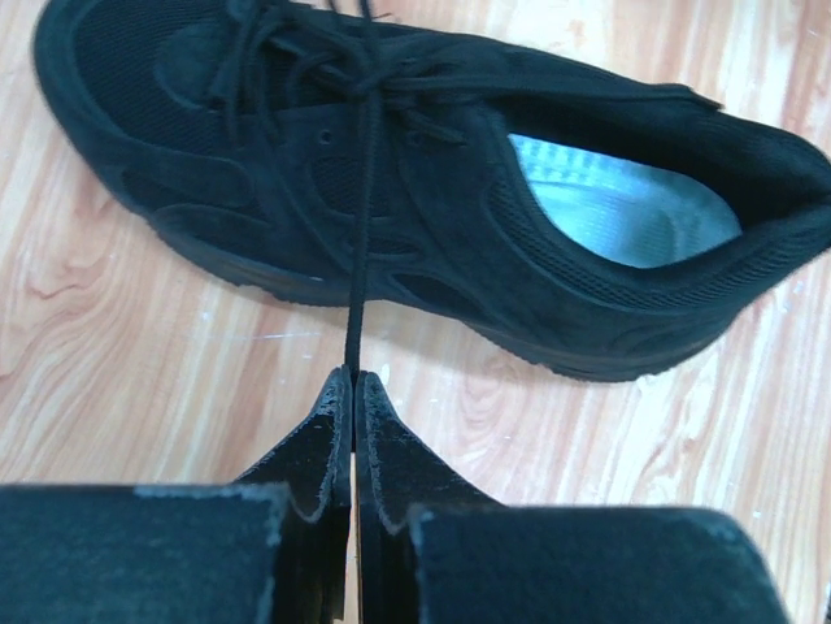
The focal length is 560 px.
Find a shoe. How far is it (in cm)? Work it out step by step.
Pixel: (299, 142)
Edges: (46, 98), (766, 291)
Span in the image = √((766 - 46)² + (291 - 98)²) = 745 px
Real span ≈ 24.1 cm
Distance = focal length · real span / span in the image = 560 · 24.1 / 745 = 18.1 cm
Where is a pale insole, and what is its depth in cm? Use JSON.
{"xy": [639, 213], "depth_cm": 20.0}
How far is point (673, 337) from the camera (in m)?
0.177
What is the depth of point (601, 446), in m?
0.245
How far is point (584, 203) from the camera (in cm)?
20.5
